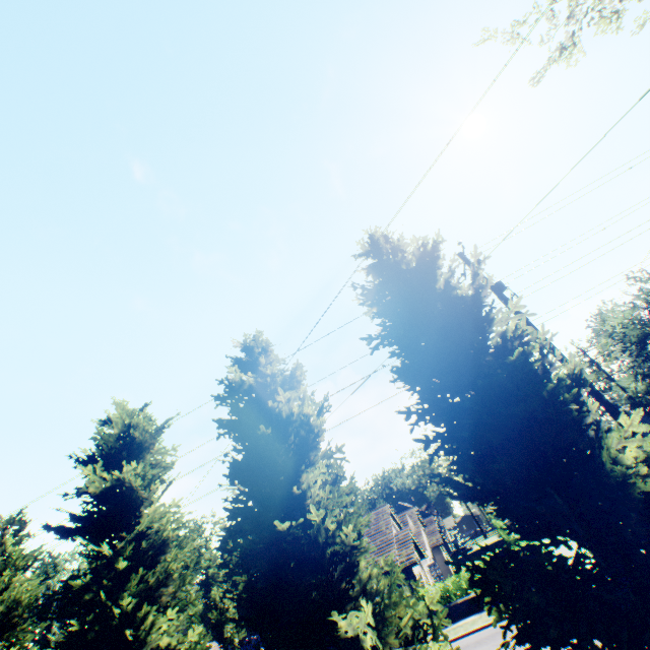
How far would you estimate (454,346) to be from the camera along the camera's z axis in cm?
852

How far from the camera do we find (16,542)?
11.8 m

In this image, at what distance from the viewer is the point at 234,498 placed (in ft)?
28.1

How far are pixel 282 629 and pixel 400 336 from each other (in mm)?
6820

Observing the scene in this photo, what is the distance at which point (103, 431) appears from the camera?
418 inches

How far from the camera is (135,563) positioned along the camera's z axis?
29.0ft

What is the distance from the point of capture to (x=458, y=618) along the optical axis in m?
18.8

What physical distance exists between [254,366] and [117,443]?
5.32m

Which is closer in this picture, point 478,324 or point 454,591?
point 478,324

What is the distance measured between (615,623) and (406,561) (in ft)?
75.5

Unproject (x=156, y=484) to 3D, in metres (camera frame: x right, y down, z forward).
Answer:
(-5.39, 5.13, 10.41)

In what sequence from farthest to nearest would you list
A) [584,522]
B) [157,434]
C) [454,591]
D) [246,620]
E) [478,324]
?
[454,591], [157,434], [478,324], [246,620], [584,522]

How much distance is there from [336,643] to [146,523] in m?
6.82

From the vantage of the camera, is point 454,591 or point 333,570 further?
point 454,591

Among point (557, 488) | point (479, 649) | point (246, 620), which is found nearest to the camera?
point (557, 488)

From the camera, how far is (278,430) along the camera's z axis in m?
8.52

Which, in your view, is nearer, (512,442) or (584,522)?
(584,522)

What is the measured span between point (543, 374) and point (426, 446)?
3.06 m

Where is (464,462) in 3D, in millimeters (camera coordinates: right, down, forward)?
(2964, 2921, 6898)

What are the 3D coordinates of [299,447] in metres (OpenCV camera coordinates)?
(-0.72, 3.41, 9.06)

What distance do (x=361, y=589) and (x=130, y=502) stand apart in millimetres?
7284

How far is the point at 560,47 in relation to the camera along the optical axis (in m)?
16.1

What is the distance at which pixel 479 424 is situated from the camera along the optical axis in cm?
619
